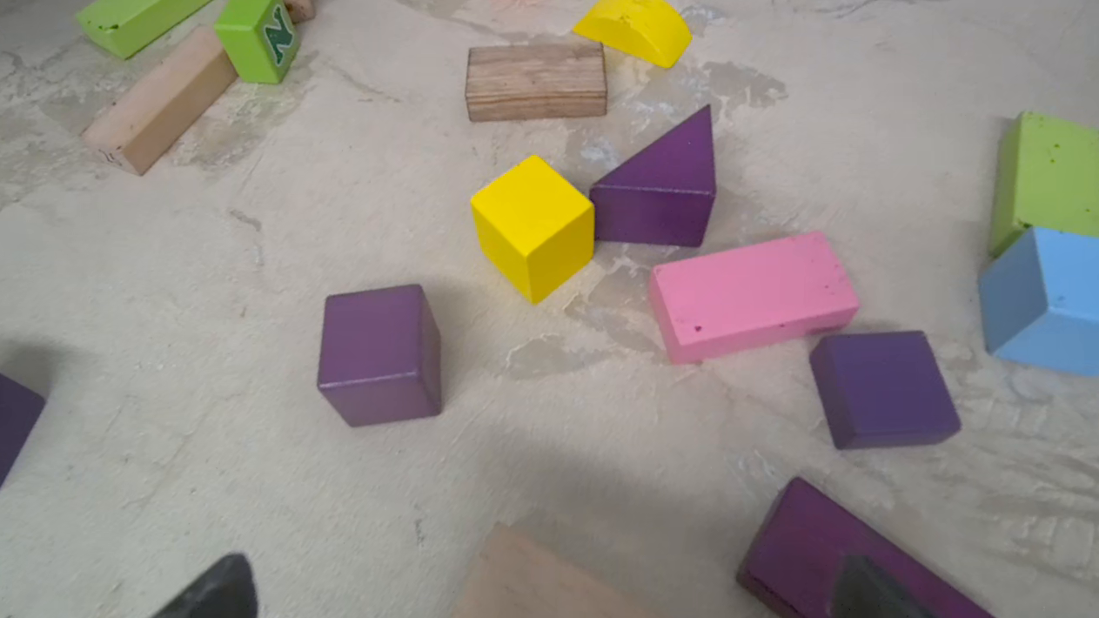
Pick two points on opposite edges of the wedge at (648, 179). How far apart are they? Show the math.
Real size ≈ 4.0 cm
Opposite edges: (595, 183), (715, 175)
Apparent size = √((715 − 595)² + (183 − 175)²) = 120 px
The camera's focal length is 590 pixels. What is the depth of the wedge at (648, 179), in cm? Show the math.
Distance from the camera = focal length × real size / apparent size = 590 × 4.0 / 120 = 19.7 cm
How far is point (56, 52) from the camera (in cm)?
29.7
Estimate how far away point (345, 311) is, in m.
0.176
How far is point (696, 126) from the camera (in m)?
0.210
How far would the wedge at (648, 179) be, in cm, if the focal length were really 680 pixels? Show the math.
Distance from the camera = focal length × real size / apparent size = 680 × 4.0 / 120 = 22.7 cm
